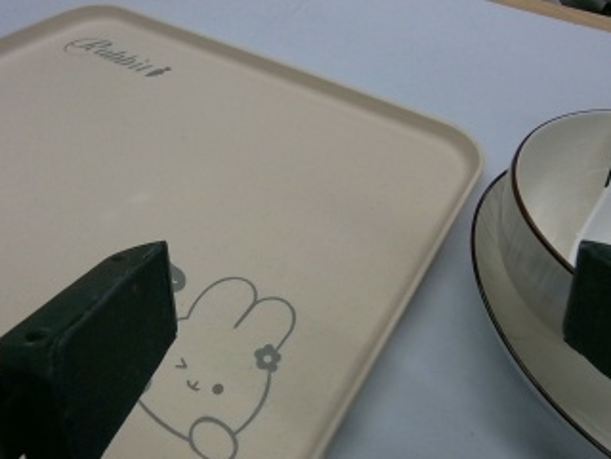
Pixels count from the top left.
Depth check: is point [476, 215] in front of point [529, 299] from the camera's point of view? No
Depth check: is point [464, 404] in front of point [105, 241] from the camera's point of view? Yes
Depth check: is point [550, 276] in front of point [218, 293] from the camera's point of view? Yes
